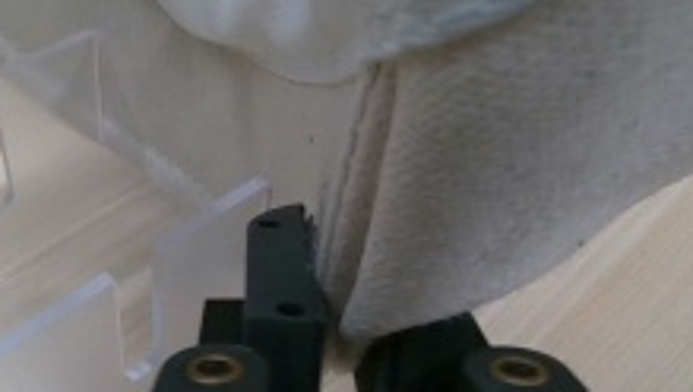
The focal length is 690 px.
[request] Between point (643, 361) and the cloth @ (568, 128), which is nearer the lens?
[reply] the cloth @ (568, 128)
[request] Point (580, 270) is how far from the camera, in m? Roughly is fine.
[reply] 0.24 m
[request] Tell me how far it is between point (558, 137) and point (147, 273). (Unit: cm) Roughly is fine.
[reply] 15 cm
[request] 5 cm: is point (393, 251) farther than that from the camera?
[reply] yep
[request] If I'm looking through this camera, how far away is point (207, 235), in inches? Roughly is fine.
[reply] 5 in
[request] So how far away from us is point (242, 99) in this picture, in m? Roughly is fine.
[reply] 0.14 m
